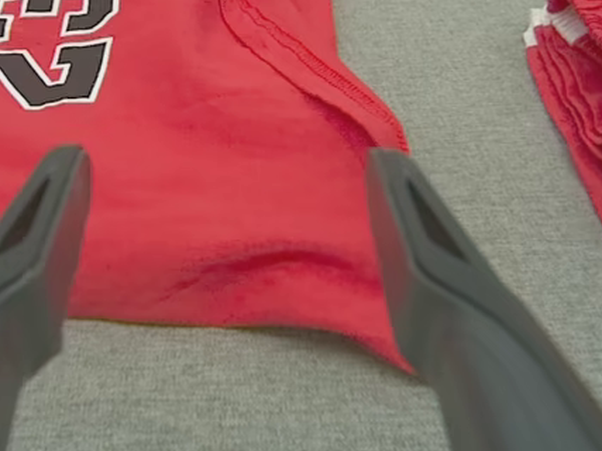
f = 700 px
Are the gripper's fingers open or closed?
They are open, with a wide gap between them.
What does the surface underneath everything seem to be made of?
Grey woven fabric
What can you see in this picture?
A gripper's two blurry grey fingers are over a red piece of clothing with dark, white-edged lettering, lying on a grey textured surface with more red fabric at the upper right.
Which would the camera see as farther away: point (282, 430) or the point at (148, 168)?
point at (148, 168)
